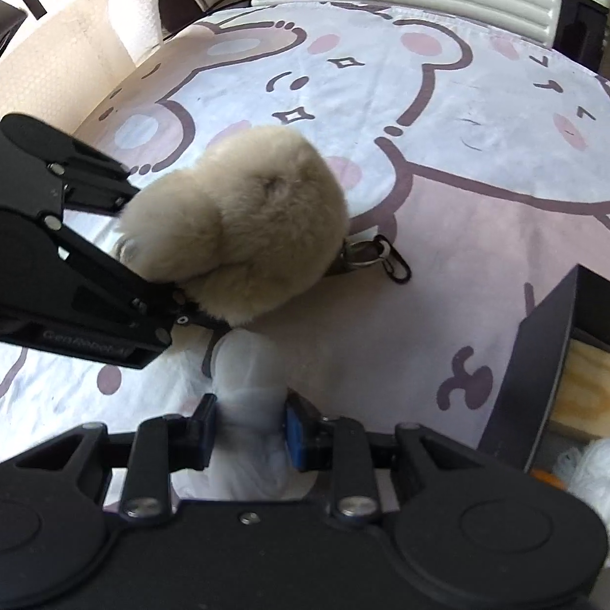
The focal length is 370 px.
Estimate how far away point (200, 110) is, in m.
0.309
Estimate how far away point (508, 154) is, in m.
0.205
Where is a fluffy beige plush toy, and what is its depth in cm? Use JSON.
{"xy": [246, 227], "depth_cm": 14.9}
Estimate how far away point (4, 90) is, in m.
0.273
